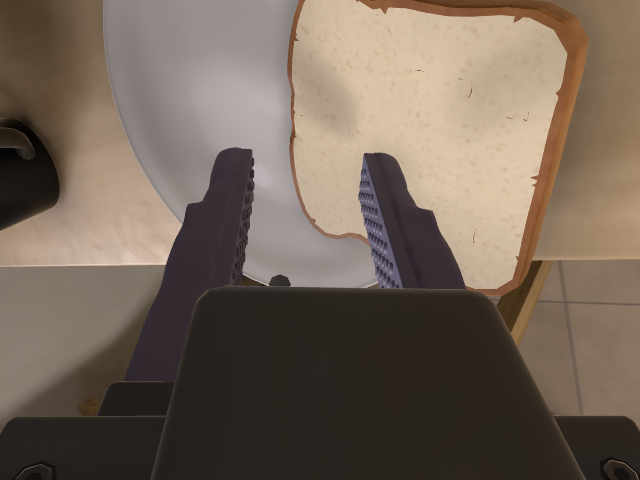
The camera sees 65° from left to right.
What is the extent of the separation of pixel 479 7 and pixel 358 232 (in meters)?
0.102

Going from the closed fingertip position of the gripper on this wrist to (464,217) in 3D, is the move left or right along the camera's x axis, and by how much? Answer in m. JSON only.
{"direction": "right", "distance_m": 0.056}

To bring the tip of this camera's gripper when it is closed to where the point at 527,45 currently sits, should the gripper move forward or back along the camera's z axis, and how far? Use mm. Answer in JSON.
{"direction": "back", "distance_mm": 24}

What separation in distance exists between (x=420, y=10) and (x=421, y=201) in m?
0.066

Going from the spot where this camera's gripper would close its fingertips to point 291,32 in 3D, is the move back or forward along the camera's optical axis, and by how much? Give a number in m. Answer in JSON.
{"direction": "forward", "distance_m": 0.034}

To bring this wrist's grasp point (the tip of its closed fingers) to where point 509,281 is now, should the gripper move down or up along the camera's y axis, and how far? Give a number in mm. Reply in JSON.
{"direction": "down", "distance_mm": 37}

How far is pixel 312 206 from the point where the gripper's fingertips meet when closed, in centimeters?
6.7

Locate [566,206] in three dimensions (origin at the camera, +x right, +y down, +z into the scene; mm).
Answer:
(95, -13, 191)

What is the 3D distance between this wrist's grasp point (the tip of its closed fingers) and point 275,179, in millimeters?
93

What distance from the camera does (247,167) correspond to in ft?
0.488

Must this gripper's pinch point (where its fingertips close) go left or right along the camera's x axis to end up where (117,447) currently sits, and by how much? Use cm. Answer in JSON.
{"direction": "left", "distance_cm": 2.0}

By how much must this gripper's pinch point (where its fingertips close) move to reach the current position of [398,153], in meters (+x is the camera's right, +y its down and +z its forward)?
(0.034, -0.010, 0.021)

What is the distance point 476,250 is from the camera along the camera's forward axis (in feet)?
0.592

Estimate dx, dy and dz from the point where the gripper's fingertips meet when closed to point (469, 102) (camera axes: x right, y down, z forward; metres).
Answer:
(0.052, -0.022, -0.007)

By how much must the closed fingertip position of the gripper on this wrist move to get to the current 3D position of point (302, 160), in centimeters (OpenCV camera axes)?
(-0.4, -1.4, 5.9)

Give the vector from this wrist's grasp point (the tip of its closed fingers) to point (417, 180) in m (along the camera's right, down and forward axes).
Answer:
(0.041, 0.000, 0.019)

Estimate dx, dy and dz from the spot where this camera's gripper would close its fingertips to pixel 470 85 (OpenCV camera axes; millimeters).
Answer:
(52, -27, -9)

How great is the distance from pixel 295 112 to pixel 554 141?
10.9cm

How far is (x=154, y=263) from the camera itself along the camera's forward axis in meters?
0.366

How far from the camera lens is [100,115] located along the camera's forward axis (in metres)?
0.324
